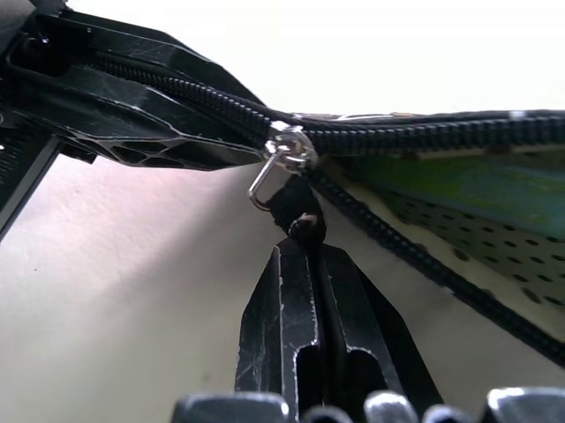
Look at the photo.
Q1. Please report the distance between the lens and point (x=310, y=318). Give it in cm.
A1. 6.2cm.

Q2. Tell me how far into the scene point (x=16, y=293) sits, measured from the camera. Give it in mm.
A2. 139mm.

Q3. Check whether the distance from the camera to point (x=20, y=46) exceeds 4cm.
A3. Yes.

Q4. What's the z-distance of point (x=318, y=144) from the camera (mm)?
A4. 70mm.

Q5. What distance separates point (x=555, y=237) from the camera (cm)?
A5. 7.5cm.

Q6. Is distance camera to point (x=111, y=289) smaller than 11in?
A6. Yes.

